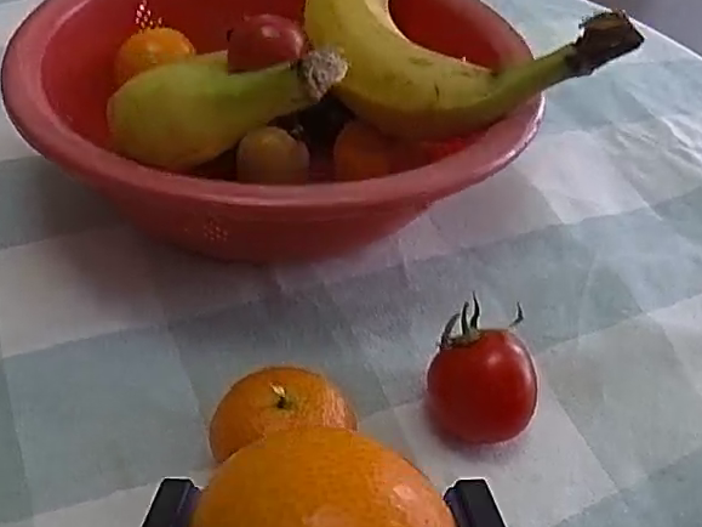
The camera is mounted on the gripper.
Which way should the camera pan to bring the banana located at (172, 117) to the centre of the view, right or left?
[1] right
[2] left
[2] left
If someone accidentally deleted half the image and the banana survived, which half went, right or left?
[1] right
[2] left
[1] right
